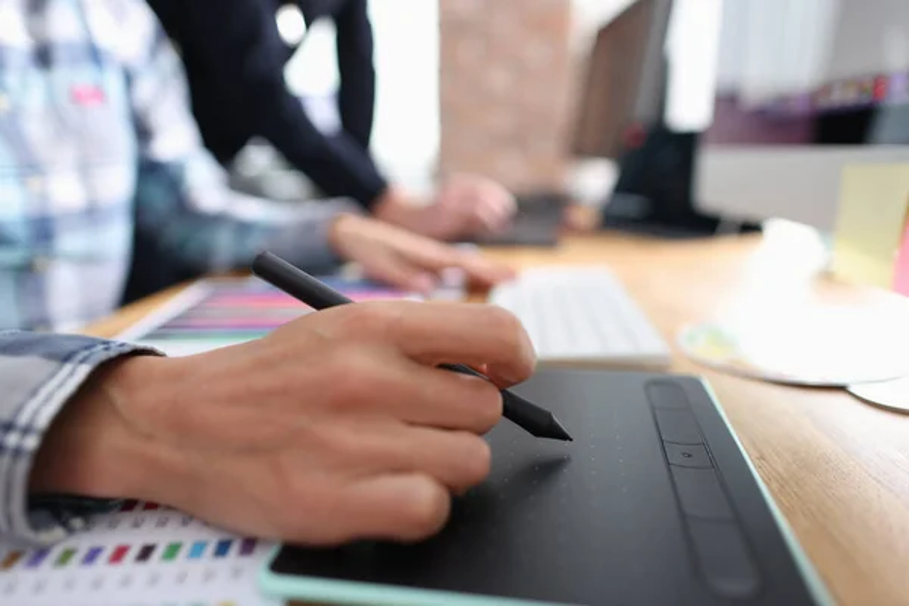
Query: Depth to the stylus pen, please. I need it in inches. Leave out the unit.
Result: 10.0
